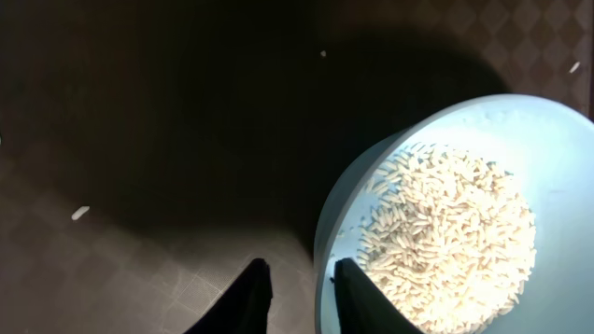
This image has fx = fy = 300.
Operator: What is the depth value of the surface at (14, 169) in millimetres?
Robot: I'd estimate 105mm.
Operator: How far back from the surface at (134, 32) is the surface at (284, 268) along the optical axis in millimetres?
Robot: 22mm, approximately.
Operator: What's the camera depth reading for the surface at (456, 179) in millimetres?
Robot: 127mm.
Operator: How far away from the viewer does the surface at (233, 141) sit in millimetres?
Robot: Estimated at 118mm.
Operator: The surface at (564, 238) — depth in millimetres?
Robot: Its depth is about 122mm.
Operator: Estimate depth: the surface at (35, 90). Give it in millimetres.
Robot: Roughly 103mm.
